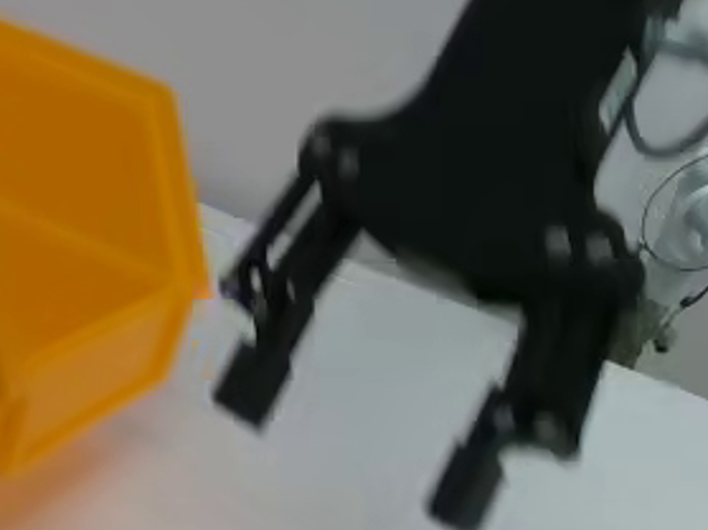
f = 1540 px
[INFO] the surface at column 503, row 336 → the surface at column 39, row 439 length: 0.387 meters
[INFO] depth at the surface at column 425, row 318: 0.780 meters
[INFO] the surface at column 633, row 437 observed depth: 0.714 meters
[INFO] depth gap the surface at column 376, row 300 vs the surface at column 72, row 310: 0.250 meters
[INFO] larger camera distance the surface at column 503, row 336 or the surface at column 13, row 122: the surface at column 503, row 336
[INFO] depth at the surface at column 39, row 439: 0.443 meters
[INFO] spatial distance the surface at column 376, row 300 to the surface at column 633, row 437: 0.147 meters
